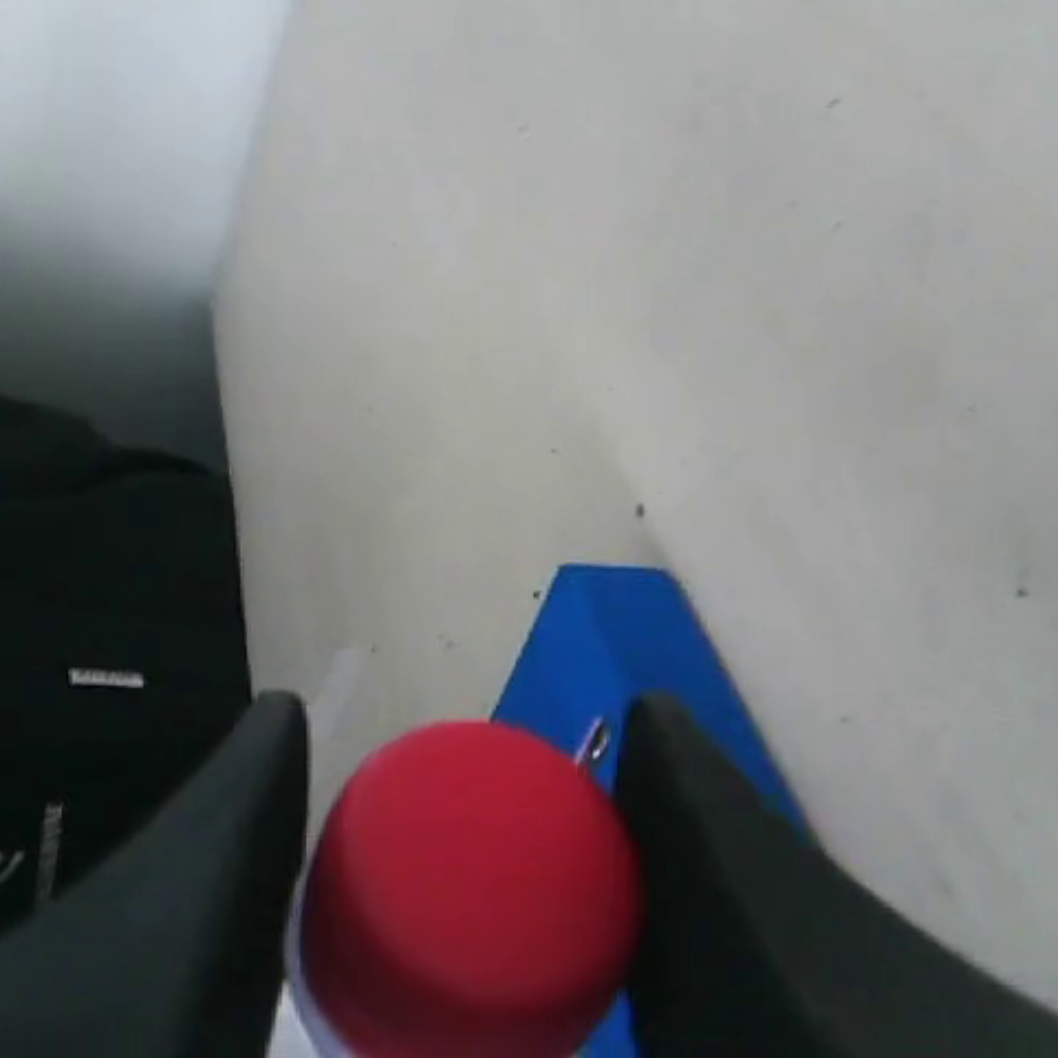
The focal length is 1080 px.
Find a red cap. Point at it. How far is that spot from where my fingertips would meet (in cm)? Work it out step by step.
Where the fingertips would meet: pixel (472, 771), depth ~ 12.0 cm
Red cap: pixel (472, 904), depth ~ 9.2 cm
Ahead = object depth - fingertip depth = 9.2 - 12.0 = -2.8 cm
Right of the fingertips ~ 0.0 cm
Down from the fingertips ~ 0.4 cm
Straight-line distance = sqrt(ahead**2 + right**2 + down**2) = sqrt((-2.8)**2 + 0.0**2 + 0.4**2) = 2.8 cm
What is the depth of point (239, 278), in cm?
64.3
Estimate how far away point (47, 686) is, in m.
0.437
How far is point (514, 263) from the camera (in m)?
0.288
